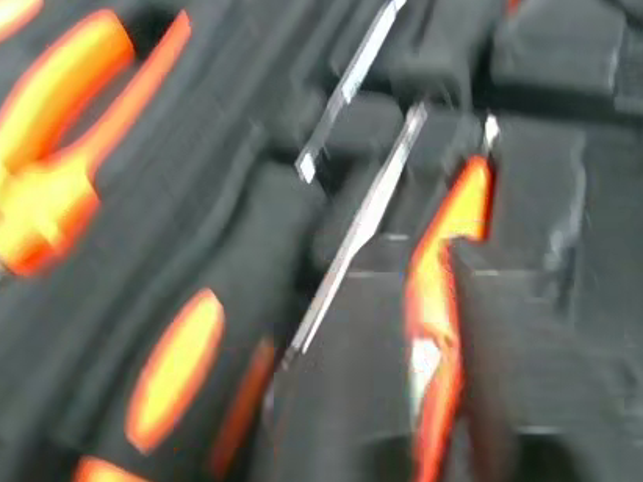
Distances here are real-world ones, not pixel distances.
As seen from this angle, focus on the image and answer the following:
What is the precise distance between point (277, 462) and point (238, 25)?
145 mm

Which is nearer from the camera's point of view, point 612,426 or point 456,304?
point 612,426

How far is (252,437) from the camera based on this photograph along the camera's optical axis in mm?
127

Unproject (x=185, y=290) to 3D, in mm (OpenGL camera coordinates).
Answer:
(-28, -10, -130)

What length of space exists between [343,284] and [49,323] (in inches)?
2.97

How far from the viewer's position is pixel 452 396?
0.330 ft

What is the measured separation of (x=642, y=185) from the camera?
0.483ft

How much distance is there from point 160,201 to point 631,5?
14.6cm

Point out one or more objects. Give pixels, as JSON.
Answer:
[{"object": "slim orange tester screwdriver", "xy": [435, 316]}]

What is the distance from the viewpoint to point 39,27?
19.5cm

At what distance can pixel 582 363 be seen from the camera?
0.213ft

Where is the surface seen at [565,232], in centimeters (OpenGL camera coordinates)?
(5.1, 0.2, -12.6)

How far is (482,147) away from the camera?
0.476 ft

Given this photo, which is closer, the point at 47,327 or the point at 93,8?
the point at 47,327

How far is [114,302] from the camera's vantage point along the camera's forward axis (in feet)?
0.416

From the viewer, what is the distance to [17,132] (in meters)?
0.165

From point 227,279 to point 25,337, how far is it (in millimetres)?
40

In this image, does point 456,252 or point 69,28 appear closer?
point 456,252
